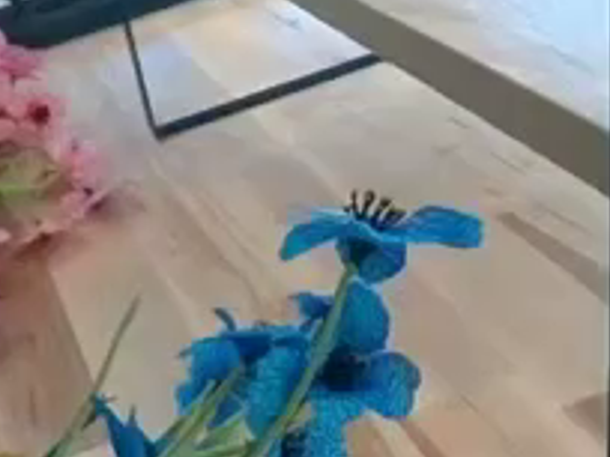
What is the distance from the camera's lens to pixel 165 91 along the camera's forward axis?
604mm

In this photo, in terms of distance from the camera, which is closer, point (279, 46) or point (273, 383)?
point (273, 383)

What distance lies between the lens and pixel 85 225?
0.477 m

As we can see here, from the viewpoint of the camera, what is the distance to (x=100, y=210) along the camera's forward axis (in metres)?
0.486

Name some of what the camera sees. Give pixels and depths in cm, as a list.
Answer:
- blue heads (309, 377): 20.5 cm

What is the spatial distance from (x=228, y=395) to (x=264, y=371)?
23 mm

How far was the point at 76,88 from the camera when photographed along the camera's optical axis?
64.0 cm

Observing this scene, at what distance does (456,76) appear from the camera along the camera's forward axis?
7.81 inches

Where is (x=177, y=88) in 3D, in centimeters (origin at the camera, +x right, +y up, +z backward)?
(-8.0, 8.5, -60.2)

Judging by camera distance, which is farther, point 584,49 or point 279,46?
point 279,46

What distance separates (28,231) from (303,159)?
14.2 cm

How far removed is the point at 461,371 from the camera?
0.343 metres

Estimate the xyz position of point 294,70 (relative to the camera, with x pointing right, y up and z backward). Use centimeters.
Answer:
(-0.9, 9.3, -59.7)

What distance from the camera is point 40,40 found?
0.734 m

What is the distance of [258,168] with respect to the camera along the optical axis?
0.497 metres

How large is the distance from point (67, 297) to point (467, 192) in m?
0.183

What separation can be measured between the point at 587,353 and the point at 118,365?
171mm

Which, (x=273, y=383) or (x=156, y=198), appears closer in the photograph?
(x=273, y=383)
